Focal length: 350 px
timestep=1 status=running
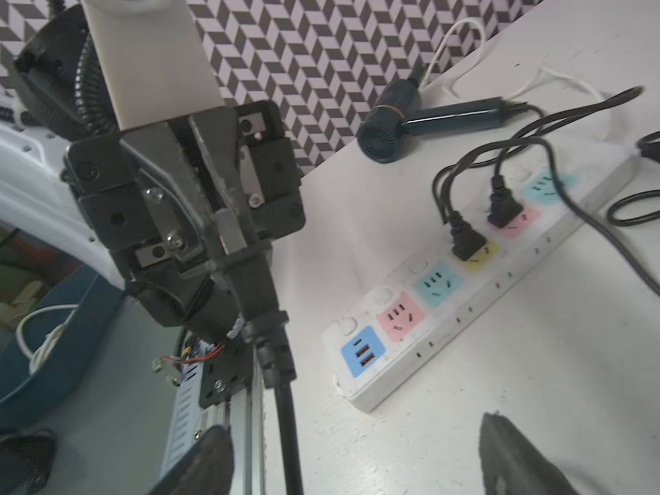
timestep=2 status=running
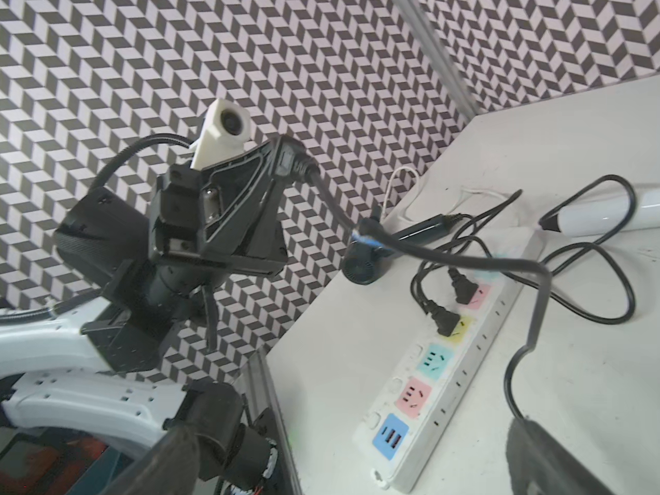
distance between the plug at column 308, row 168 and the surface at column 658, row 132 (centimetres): 42.0
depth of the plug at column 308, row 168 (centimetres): 23.0
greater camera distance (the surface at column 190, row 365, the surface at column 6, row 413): surface at column 190, row 365
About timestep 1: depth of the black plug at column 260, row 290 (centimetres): 10.5
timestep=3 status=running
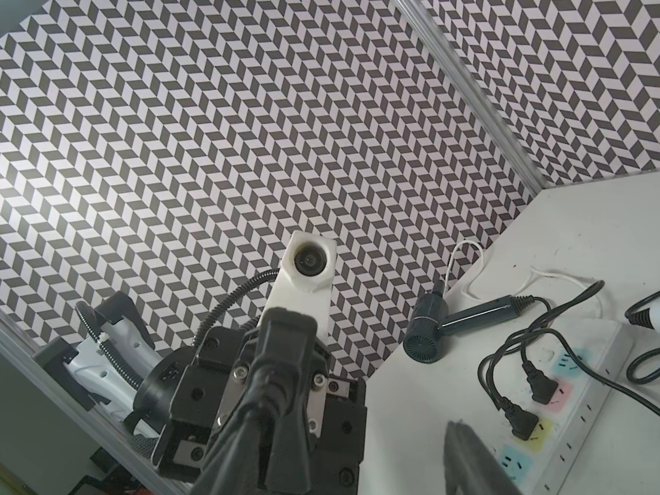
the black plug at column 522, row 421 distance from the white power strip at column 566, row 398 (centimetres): 4.7
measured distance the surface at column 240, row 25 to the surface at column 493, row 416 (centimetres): 75.3
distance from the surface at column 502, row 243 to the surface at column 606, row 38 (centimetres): 35.7
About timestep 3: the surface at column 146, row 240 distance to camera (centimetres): 65.2
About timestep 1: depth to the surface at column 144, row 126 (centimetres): 14.2
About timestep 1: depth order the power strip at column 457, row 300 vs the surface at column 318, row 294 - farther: surface at column 318, row 294
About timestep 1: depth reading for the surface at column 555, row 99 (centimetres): 41.9
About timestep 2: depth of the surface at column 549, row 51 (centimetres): 57.4
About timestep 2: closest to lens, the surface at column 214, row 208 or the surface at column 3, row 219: surface at column 214, row 208
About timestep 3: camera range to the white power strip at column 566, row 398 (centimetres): 34.2
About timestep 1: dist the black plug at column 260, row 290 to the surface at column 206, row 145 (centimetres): 6.3
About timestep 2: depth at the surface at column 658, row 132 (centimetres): 38.4
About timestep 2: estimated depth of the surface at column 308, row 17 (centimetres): 66.9
